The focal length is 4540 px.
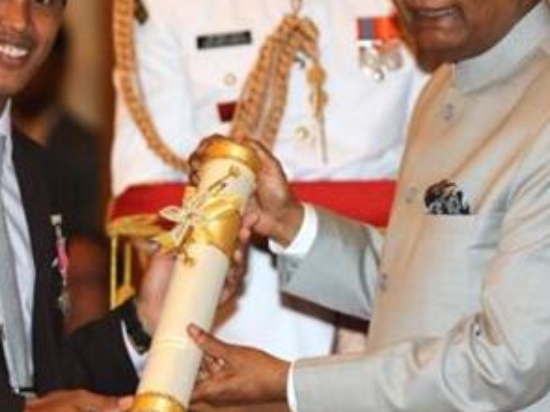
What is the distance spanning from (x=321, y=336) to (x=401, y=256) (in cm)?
164

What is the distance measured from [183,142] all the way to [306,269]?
1.30 metres

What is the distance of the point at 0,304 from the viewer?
7.30m

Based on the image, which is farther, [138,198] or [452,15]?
[138,198]

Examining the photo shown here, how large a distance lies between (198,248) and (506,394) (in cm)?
58

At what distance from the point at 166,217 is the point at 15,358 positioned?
340 millimetres

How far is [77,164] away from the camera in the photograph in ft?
44.9

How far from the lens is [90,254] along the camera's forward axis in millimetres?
12724

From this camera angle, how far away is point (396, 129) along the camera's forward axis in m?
9.08

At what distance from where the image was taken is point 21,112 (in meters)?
13.6

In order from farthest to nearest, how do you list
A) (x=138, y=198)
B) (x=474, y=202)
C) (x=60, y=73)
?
1. (x=60, y=73)
2. (x=138, y=198)
3. (x=474, y=202)

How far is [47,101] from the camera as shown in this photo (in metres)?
13.7

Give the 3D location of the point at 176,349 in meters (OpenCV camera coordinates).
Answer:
(-0.15, 0.22, 7.06)

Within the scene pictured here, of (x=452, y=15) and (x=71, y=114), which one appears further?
(x=71, y=114)

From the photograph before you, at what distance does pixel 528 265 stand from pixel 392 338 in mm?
446

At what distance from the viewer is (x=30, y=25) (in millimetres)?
7374

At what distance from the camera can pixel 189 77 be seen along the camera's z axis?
9.23 metres

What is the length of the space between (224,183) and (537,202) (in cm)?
62

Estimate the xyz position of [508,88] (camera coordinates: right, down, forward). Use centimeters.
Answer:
(38, -19, 734)

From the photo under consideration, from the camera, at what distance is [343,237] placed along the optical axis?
794 cm

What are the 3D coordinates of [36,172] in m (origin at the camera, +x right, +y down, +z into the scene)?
(-0.41, -0.06, 7.79)

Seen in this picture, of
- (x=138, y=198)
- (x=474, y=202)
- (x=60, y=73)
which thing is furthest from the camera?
(x=60, y=73)

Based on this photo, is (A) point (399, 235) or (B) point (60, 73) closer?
(A) point (399, 235)
